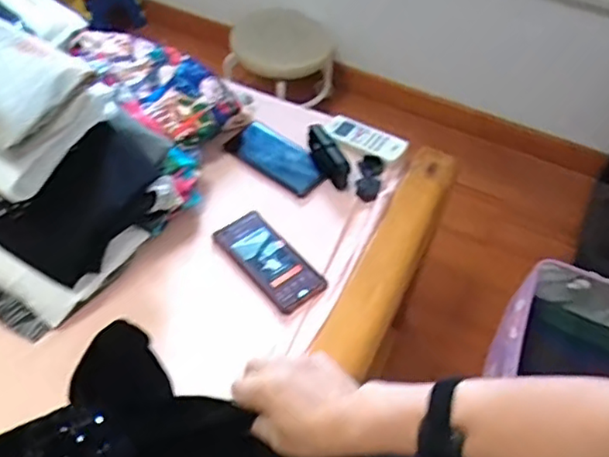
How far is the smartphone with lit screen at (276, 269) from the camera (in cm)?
83.9
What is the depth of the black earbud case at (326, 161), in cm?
94.1
